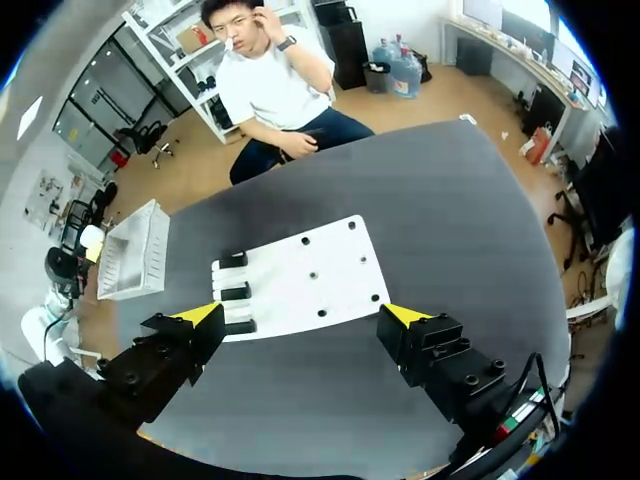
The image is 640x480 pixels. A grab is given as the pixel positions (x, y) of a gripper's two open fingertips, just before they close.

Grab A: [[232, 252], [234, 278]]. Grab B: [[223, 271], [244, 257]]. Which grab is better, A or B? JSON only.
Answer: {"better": "A", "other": "finger_hits_object"}

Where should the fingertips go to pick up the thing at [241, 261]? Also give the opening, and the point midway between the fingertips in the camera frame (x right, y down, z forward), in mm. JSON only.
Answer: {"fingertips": [[236, 253], [238, 274]], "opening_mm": 42, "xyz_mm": [-129, 56, 370]}

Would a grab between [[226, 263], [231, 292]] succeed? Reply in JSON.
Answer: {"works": false, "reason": "finger_hits_object"}

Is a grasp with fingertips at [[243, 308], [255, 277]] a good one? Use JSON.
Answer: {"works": true}

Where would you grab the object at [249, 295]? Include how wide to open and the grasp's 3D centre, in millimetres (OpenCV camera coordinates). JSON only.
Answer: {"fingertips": [[239, 283], [242, 306]], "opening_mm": 42, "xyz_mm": [-115, 107, 343]}

